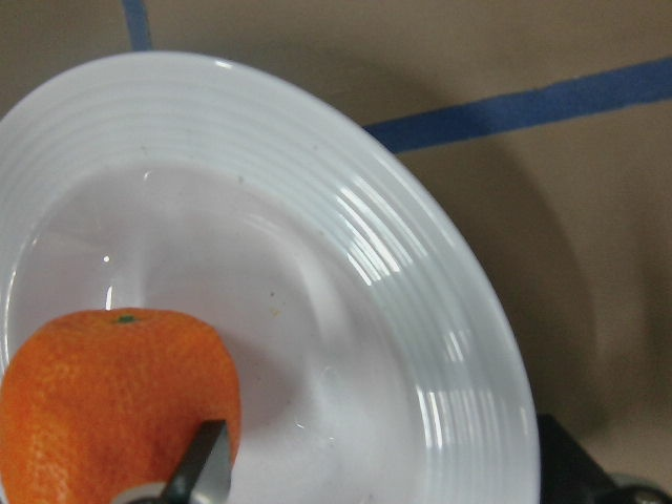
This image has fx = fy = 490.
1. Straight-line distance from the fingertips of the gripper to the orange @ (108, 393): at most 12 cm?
Yes
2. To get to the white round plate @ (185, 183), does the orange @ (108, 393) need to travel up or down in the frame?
up
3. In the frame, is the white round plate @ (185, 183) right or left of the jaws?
left
